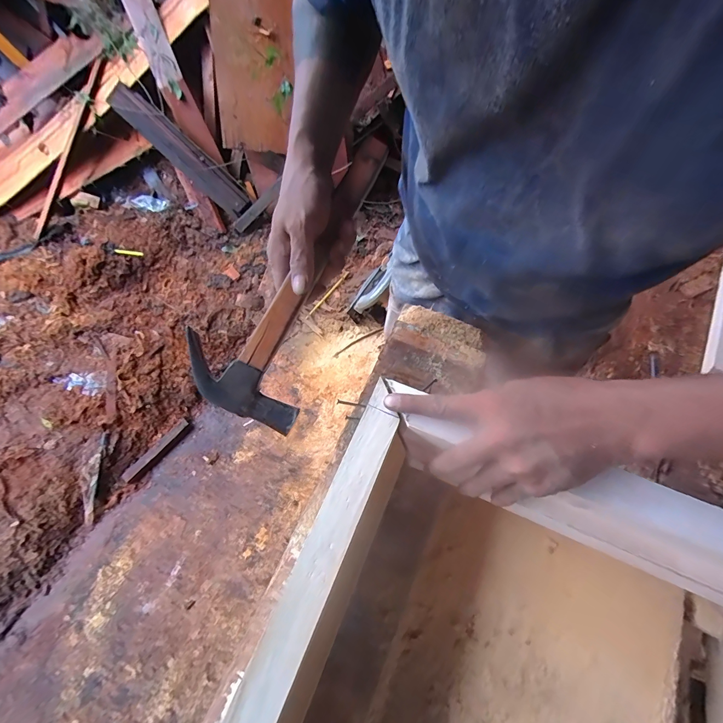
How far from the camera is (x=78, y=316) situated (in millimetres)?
1231

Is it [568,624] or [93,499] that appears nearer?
[568,624]

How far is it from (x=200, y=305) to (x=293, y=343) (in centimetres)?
37.4

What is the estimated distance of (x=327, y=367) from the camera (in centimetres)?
135.2

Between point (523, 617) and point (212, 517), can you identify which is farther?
point (212, 517)

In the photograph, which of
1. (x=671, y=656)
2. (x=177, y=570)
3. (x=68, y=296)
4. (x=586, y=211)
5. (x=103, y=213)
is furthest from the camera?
(x=103, y=213)

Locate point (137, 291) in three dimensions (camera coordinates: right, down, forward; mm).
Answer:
(-834, -262, 1284)

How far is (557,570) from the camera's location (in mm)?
342

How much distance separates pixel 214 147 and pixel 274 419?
1.41 meters

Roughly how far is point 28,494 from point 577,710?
145.7 cm

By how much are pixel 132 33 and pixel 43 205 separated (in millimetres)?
701

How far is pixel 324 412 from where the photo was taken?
125.3 cm

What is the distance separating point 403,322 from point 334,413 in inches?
33.74

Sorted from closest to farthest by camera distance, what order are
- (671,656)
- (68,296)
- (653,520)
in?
(653,520) → (671,656) → (68,296)

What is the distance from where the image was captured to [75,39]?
1.23 m

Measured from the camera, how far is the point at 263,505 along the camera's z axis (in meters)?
1.13

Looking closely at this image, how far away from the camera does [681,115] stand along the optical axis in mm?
158

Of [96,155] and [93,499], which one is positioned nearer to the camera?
[93,499]

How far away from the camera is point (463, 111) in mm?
226

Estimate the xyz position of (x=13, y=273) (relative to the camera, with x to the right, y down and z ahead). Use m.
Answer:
(-1.253, -0.317, 1.243)

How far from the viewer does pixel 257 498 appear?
1.14 meters

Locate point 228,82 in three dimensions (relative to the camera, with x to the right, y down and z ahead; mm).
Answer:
(-471, -990, 1225)

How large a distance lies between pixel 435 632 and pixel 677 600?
233 millimetres
